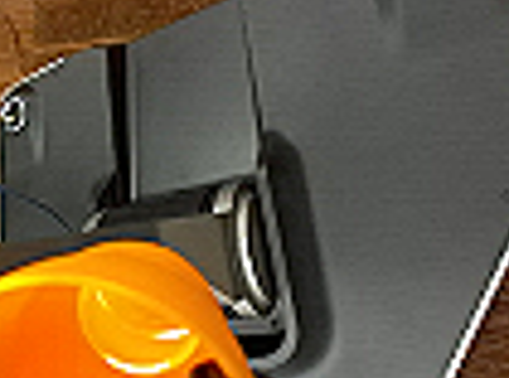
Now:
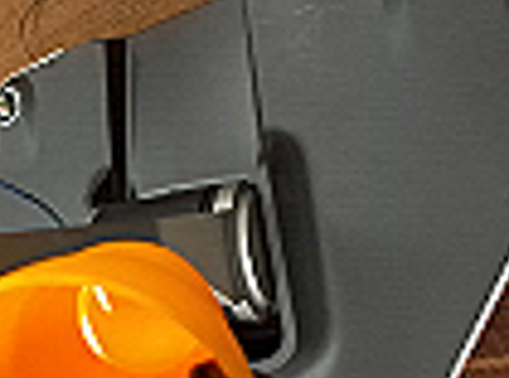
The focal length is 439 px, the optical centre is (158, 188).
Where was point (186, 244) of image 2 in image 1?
on the gripper
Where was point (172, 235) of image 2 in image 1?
on the gripper
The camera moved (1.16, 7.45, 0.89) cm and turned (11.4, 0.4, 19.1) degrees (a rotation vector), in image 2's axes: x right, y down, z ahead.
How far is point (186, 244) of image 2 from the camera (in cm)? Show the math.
In image 1: it moves with the camera, so can't triangulate
Estimated depth: about 31.4 cm
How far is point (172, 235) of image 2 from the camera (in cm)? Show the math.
In image 1: it moves with the camera, so can't triangulate
Estimated depth: about 30.6 cm
